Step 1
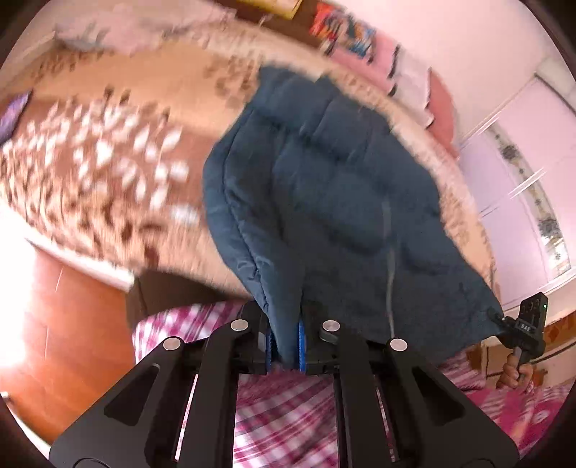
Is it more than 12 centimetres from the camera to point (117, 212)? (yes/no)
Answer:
Yes
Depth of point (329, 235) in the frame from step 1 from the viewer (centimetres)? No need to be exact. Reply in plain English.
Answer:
I'd say 26 centimetres.
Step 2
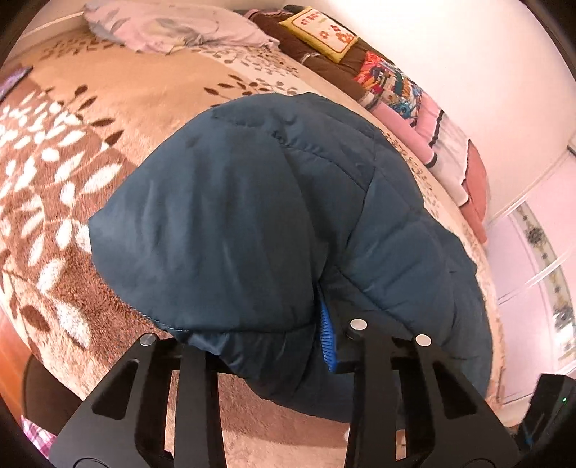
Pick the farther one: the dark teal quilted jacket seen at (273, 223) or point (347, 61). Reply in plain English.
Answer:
Point (347, 61) is more distant.
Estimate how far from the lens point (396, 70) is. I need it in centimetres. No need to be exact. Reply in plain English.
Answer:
The depth is 83 centimetres.
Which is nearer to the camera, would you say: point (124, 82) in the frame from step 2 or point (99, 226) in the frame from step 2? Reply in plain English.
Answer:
Looks like point (99, 226) in the frame from step 2.
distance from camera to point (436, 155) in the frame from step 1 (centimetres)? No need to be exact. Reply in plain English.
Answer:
Roughly 88 centimetres from the viewpoint.
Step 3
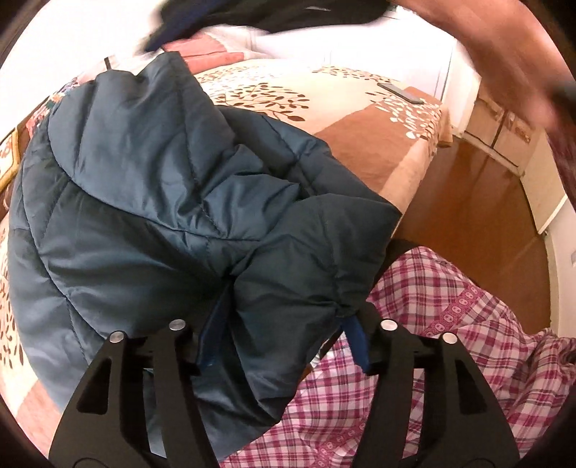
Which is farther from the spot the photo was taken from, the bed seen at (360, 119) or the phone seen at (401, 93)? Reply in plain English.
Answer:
That's the phone.
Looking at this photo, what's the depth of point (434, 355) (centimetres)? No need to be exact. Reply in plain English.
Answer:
I'd say 6 centimetres.
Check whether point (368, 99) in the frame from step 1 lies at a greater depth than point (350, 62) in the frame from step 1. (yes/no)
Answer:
No
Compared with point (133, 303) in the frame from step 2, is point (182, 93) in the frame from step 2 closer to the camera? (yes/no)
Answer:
No
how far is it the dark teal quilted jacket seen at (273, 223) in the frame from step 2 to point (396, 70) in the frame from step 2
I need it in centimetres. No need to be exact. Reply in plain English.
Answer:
Approximately 128 centimetres.
